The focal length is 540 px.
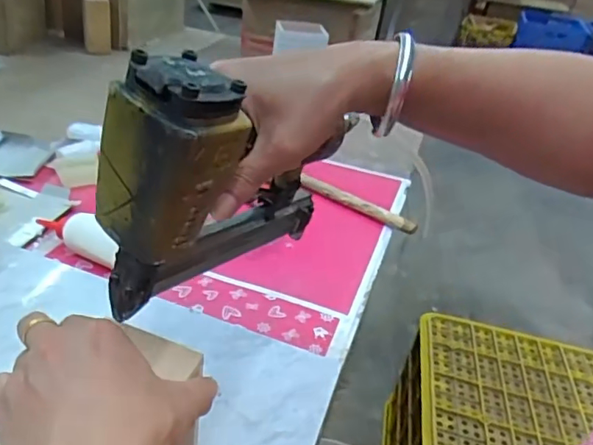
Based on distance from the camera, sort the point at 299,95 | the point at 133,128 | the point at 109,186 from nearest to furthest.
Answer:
1. the point at 133,128
2. the point at 109,186
3. the point at 299,95

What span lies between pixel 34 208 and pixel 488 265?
165.6cm

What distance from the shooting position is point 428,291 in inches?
77.70

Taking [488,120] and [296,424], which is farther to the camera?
[296,424]

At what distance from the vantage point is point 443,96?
356mm

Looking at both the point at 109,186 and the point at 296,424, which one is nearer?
the point at 109,186

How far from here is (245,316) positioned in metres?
0.608

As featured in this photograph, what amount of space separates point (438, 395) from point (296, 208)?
0.748 meters

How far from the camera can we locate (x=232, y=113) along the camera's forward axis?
0.274m

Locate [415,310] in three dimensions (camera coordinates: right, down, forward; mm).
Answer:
(408, 310, 1956)

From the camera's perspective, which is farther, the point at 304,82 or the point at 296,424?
the point at 296,424

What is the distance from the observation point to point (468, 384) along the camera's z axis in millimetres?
1126

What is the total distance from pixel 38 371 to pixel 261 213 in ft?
0.711

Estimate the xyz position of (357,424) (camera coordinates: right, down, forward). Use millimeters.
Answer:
(154, 517, 1407)

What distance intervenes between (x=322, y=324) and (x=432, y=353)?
644 mm

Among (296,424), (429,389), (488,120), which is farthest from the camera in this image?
(429,389)

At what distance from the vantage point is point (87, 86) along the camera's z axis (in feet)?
4.200

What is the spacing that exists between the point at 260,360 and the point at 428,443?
1.887 feet

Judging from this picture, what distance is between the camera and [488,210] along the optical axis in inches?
79.98

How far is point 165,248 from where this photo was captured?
293mm

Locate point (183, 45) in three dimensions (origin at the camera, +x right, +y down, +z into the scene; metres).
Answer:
(-0.366, -0.570, 1.746)

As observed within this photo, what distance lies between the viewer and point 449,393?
1.089m

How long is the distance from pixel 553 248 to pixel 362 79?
1.914 metres
